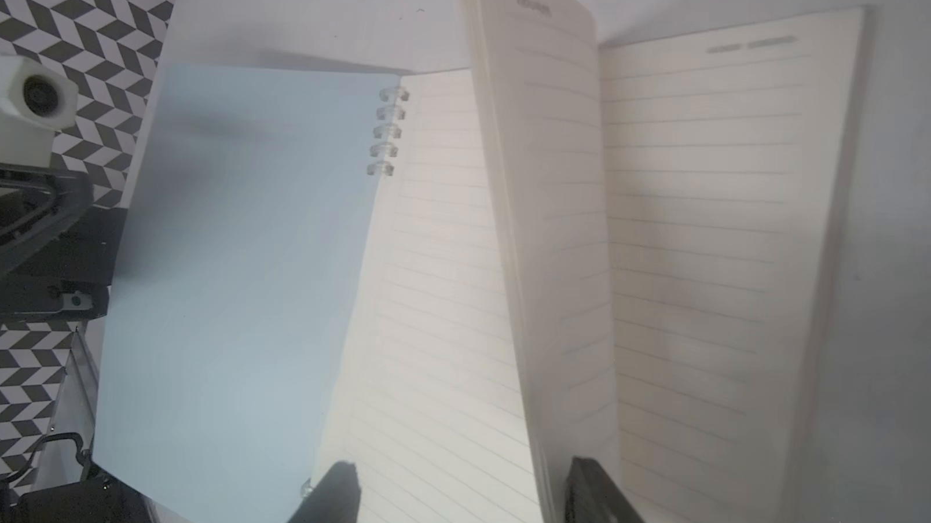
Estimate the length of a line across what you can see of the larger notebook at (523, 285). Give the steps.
True size: about 27.8 cm
Edge pixels: (218, 245), (820, 325)
Size in pixels = sqrt((820 - 218)^2 + (325 - 245)^2) = 607 px
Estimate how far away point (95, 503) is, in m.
0.334
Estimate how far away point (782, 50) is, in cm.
11.3
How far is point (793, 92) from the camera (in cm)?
10.9
